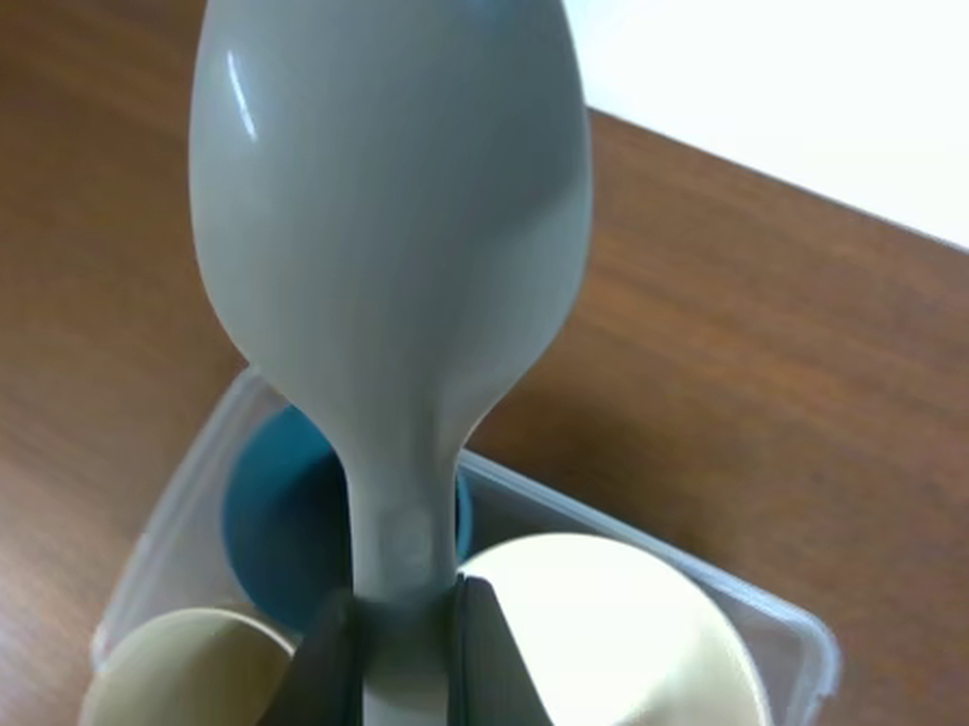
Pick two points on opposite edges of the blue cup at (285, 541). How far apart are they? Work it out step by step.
Physical size ≈ 7.8 cm
Endpoints: (278, 415), (291, 627)
Apparent size = √((291 - 278)² + (627 - 415)²) = 212 px
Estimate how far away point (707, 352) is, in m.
0.449
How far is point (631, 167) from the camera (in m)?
0.493
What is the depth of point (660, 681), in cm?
37.1
